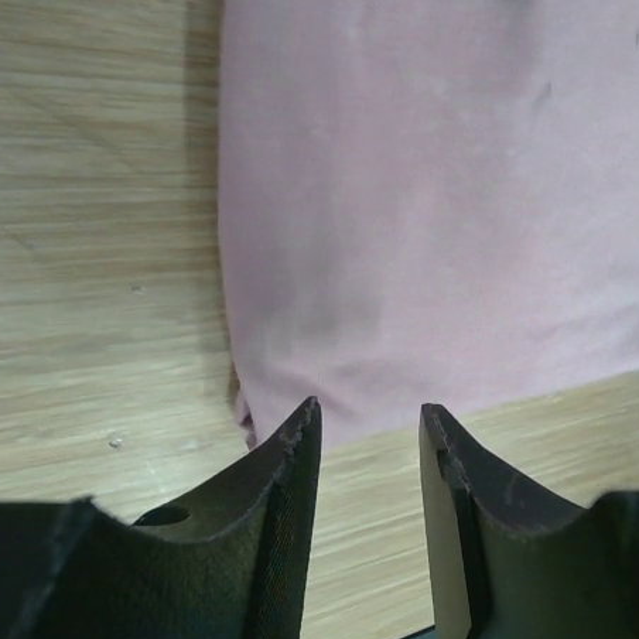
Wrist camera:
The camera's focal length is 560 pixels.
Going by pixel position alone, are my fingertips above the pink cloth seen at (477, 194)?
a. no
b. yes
a
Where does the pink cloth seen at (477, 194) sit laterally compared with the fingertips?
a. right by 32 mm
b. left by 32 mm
a
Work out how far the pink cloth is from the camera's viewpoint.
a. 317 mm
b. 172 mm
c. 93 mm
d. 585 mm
b
